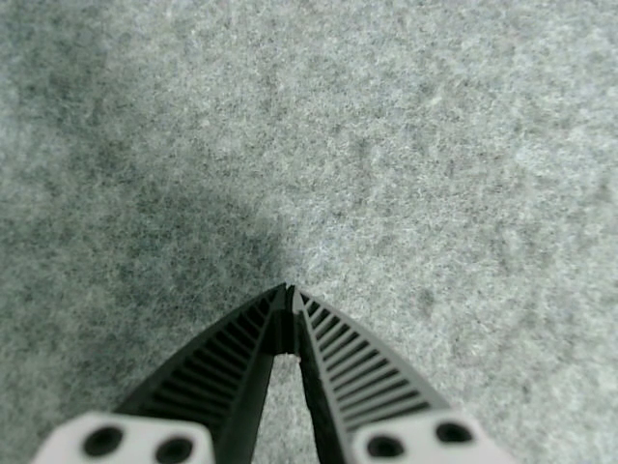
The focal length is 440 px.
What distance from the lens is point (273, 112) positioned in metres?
0.140

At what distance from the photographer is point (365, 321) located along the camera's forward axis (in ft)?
0.456

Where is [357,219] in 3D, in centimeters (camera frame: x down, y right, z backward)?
(-0.3, 1.8, -14.1)

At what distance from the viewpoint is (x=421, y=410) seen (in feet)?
0.279

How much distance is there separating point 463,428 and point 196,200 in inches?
3.75

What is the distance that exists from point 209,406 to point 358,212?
3.00 inches

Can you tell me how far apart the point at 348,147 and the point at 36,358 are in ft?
0.374

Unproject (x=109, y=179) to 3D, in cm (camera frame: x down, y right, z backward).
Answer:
(-1.5, -5.8, -13.4)

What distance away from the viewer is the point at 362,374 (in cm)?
9.5

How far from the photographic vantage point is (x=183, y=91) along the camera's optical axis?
0.131 m

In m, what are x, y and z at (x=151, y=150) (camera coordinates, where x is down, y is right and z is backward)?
(-0.024, -0.046, -0.136)

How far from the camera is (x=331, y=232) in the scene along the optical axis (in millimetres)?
140

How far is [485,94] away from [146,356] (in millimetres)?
137

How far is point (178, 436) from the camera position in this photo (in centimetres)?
7.5

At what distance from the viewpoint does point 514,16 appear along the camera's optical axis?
0.140 metres

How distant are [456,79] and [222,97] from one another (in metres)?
0.077

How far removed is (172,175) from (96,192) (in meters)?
0.023

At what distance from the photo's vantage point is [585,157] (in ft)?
0.481
